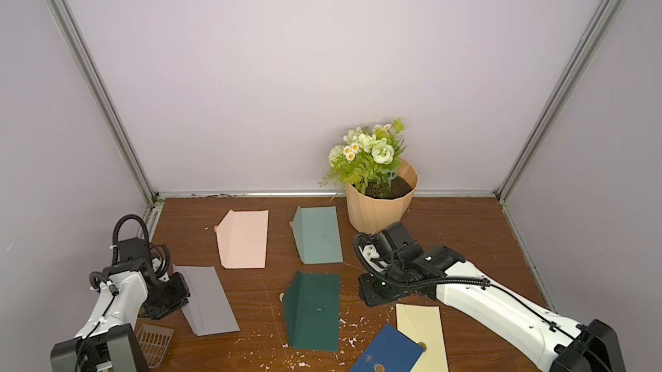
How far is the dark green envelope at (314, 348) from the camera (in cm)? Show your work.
Opposite edges: (288, 345), (339, 351)
Real size ≈ 12.7 cm
Size in pixels = √((339 − 288)² + (351 − 345)²) = 51 px
Focal length ≈ 370 px
Distance from the camera = focal length × real size / size in pixels = 370 × 12.7 / 51 = 92.1 cm
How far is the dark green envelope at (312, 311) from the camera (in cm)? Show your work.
Opposite edges: (283, 311), (340, 311)
Real size ≈ 14.8 cm
Size in pixels = 340 − 283 = 57 px
Distance from the camera = focal length × real size / size in pixels = 370 × 14.8 / 57 = 96.1 cm
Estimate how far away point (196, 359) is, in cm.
89.5
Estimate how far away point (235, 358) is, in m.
0.892
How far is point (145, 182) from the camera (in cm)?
120.9
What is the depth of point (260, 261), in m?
1.070
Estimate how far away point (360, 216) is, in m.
1.047
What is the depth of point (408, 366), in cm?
87.3
